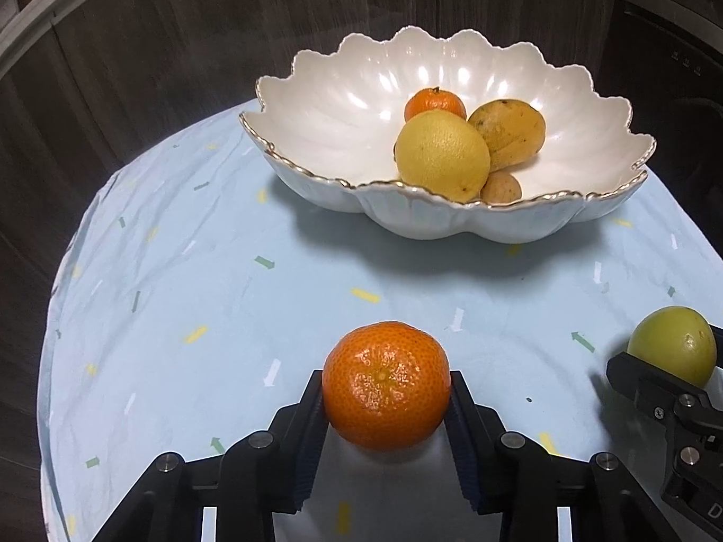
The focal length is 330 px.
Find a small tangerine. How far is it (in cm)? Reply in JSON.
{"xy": [435, 102], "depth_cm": 20.4}
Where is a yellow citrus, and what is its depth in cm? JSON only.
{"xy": [441, 155], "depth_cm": 15.6}
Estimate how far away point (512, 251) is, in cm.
18.0
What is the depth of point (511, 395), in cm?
13.8
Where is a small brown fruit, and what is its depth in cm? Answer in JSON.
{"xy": [502, 186], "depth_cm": 17.0}
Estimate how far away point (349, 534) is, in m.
0.109
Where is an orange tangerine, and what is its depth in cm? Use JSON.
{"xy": [385, 384], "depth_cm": 9.4}
